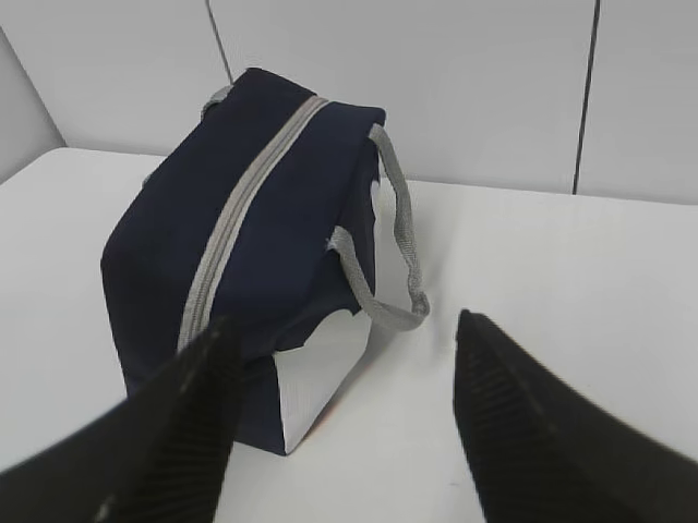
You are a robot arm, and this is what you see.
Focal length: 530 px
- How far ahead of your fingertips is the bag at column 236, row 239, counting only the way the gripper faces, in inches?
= 7
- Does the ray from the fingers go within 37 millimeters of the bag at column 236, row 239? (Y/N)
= N.
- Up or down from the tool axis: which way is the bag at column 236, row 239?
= down
